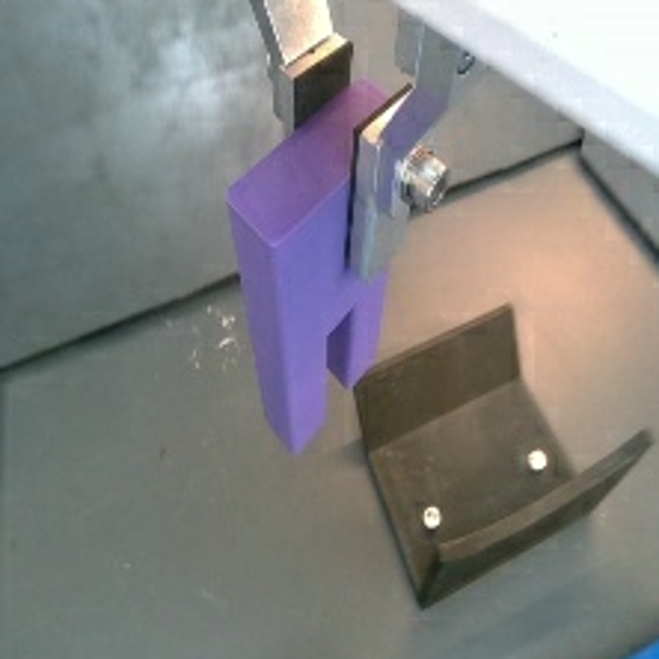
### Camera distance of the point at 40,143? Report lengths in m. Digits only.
0.332

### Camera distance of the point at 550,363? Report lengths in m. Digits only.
0.345

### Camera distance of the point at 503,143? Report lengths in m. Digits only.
0.430

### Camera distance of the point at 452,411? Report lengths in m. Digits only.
0.322

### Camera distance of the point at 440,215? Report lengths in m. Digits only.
0.416

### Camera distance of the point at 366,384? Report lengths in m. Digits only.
0.302

